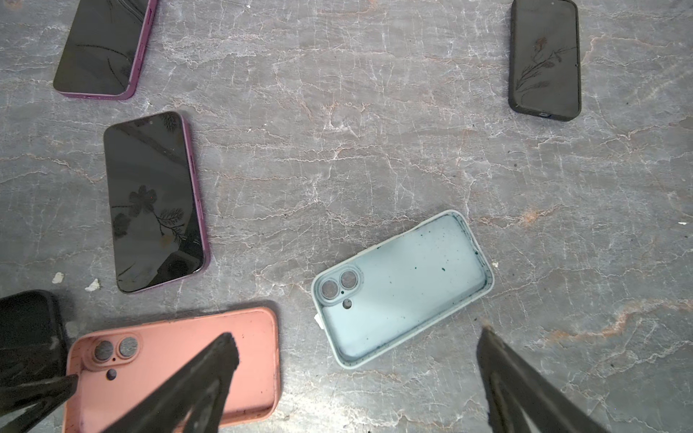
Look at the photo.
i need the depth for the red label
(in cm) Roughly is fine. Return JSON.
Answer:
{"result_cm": null}
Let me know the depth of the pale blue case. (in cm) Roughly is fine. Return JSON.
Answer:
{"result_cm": 22}
